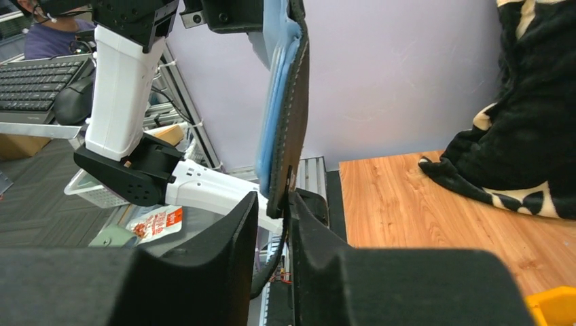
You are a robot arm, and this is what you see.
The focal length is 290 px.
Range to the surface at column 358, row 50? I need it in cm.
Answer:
The depth is 62.1 centimeters.
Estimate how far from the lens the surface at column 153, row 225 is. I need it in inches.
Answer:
It's roughly 28.0 inches from the lens.
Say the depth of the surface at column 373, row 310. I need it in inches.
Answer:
Roughly 1.2 inches.
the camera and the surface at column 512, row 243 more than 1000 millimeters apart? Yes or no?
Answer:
No.
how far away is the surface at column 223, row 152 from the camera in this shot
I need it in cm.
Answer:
Close to 80.5 centimeters.
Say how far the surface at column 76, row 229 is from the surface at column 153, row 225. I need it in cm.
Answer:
My estimate is 187.2 centimeters.
